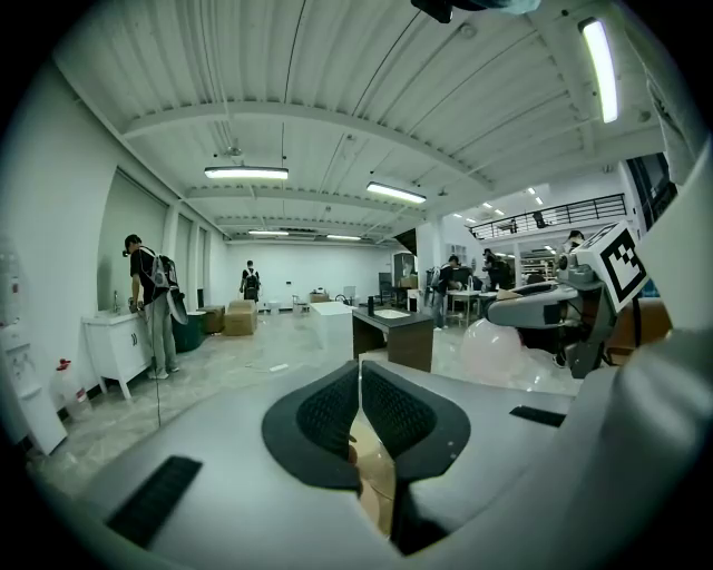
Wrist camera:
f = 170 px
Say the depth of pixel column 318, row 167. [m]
Approximately 2.40 meters
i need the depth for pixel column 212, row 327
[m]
Approximately 2.86 meters
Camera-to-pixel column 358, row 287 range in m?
Approximately 5.84 meters
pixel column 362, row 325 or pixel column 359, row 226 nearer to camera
Pixel column 362, row 325
